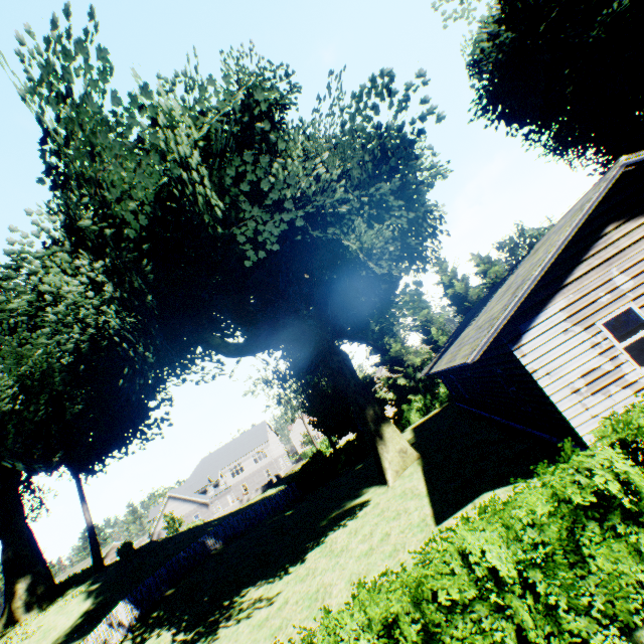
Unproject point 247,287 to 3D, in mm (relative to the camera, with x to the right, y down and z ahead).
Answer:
(-3003, -1391, 12898)

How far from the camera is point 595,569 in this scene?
391 cm

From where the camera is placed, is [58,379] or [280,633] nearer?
[280,633]

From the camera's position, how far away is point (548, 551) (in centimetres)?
413

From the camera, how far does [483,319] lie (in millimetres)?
11672

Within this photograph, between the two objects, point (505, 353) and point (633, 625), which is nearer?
point (633, 625)

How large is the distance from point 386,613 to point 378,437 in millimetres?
14348

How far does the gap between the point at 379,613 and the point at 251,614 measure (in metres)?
10.5

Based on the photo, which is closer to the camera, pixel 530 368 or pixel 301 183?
pixel 530 368

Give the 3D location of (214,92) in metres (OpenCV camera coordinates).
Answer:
(-3.38, -7.25, 10.15)

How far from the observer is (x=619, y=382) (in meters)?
8.12

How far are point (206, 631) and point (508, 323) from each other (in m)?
15.7

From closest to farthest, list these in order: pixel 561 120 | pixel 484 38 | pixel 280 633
pixel 280 633, pixel 484 38, pixel 561 120

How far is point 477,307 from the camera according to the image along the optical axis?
2058 cm

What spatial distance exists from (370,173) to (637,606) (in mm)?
15943

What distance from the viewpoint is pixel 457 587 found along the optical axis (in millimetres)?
4055

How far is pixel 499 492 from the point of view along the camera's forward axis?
9.21m

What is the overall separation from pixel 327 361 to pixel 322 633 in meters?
15.3

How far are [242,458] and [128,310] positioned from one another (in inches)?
2223

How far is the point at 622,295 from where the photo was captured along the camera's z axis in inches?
333

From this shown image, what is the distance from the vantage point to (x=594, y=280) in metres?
8.67

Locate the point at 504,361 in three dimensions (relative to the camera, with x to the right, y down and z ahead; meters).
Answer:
(5.62, 1.22, 9.91)

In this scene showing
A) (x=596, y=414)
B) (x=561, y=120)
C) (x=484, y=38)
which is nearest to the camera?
(x=596, y=414)
